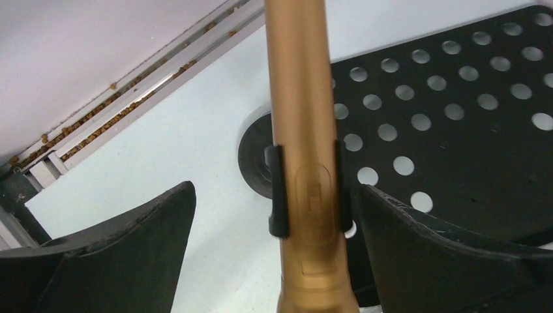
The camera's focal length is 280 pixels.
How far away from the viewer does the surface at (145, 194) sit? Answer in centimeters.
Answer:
35.7
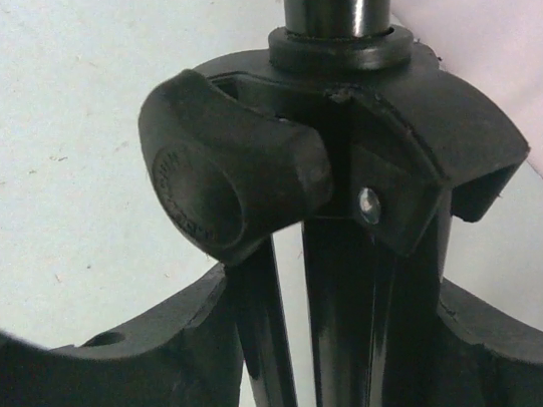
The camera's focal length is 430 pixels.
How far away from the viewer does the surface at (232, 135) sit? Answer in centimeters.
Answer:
6.5
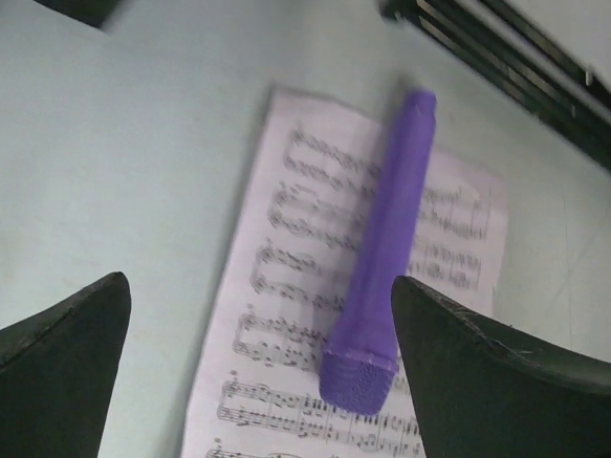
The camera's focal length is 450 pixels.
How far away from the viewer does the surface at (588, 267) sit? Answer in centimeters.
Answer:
41.2
